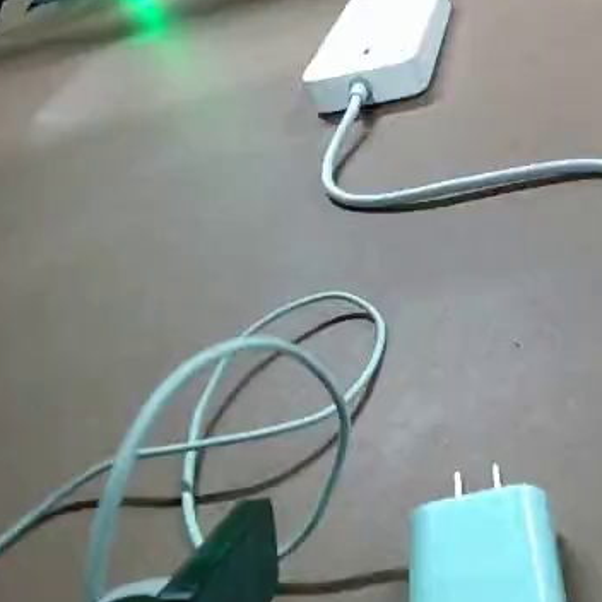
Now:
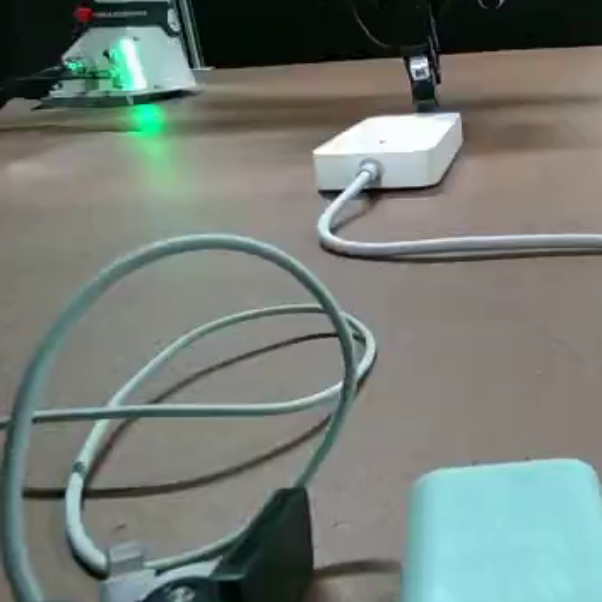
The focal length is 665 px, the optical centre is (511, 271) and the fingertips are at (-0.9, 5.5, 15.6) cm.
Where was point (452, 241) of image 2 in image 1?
[443, 185]
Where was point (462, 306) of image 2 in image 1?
[456, 266]
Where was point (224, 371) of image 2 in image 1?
[264, 375]
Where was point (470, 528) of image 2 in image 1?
[451, 554]
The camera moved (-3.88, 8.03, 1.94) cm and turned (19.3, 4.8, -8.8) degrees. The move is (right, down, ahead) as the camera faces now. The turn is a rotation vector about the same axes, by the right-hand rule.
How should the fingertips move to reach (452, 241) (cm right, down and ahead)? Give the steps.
In image 1: (443, 185)
Lens distortion: small
With the camera's turn undone = (443, 185) rotated by (-19.3, -4.8, 8.8) degrees = (382, 397)
Disparity in y = 397 - 241 = 156 px
Pixels from centre = 397 - 271 = 126 px
Depth = (focal length × move down - pixels from centre × move ahead) / disparity = (665 × 8.03 - 126 × 1.94) / 156 = (5339.95 - 244.44) / 156 = 5095.51 / 156 = 32.7 cm
Right of the camera = (x - centre x) × depth / focal length = (452 - 511) × 32.7 / 665 = -2.9 cm
Down from the camera = (y - centre y) × depth / focal length = (241 - 271) × 32.7 / 665 = -1.5 cm
Offset = (right, down, depth) - fingertips = (-2.9, -1.5, 32.7) - (-0.9, 5.5, 15.6) = (-2.0, -7.0, 17.1) cm
Is that point where the fingertips would close? no
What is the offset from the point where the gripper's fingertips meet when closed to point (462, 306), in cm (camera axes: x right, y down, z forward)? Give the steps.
In image 1: (456, 266)
Lens distortion: small
With the camera's turn undone = (456, 266) rotated by (-19.3, -4.8, 8.8) degrees = (378, 485)
Disparity in y = 485 - 306 = 179 px
Pixels from centre = 485 - 271 = 214 px
Depth = (focal length × move down - pixels from centre × move ahead) / disparity = (665 × 8.03 - 214 × 1.94) / 179 = (5339.95 - 415.16) / 179 = 4924.79 / 179 = 27.5 cm
Right of the camera = (x - centre x) × depth / focal length = (462 - 511) × 27.5 / 665 = -2.0 cm
Down from the camera = (y - centre y) × depth / focal length = (306 - 271) × 27.5 / 665 = 1.4 cm
Offset = (right, down, depth) - fingertips = (-2.0, 1.4, 27.5) - (-0.9, 5.5, 15.6) = (-1.1, -4.1, 11.9) cm
Is that point where the fingertips would close? no
